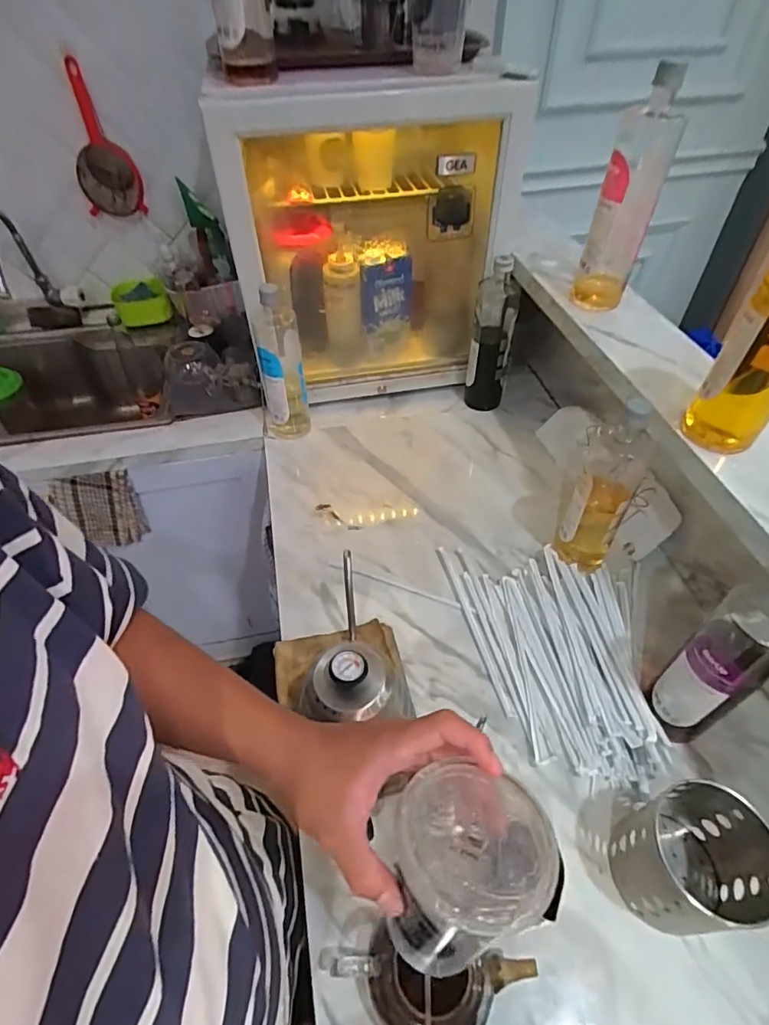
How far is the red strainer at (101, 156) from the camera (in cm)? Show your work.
Edges: (64, 54), (130, 216)
True span ≈ 36.5 cm
Apparent span = √((130 - 64)² + (216 - 54)²) = 175 px
Focal length ≈ 520 px
Distance = focal length × true span / apparent span = 520 × 36.5 / 175 = 108.5 cm
